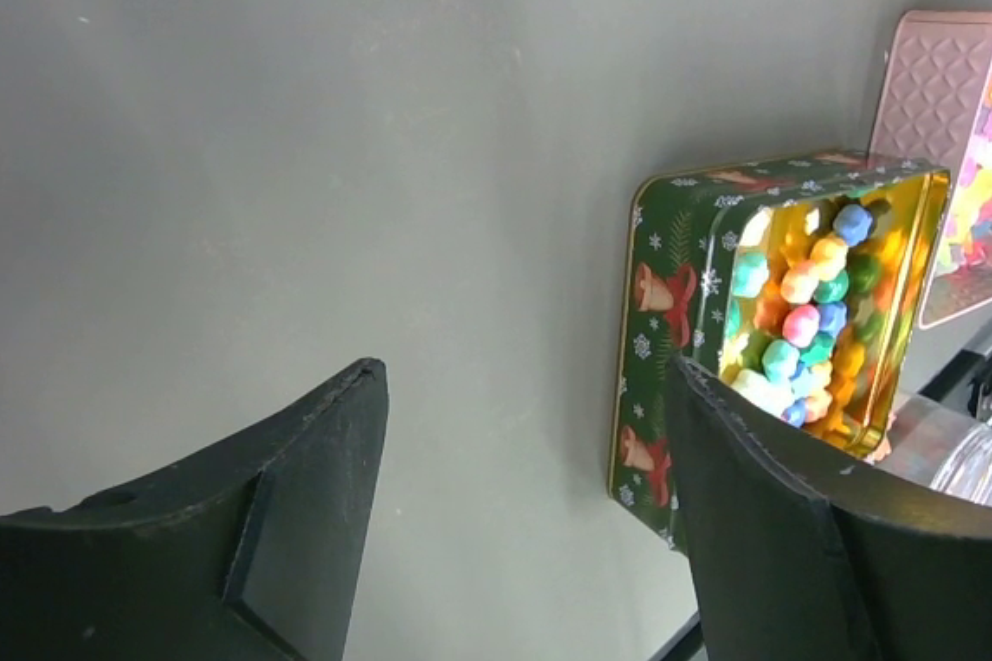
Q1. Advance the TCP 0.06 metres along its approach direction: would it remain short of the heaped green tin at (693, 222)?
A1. Yes

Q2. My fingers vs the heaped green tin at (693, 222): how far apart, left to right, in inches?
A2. 2.5 inches right, more or less.

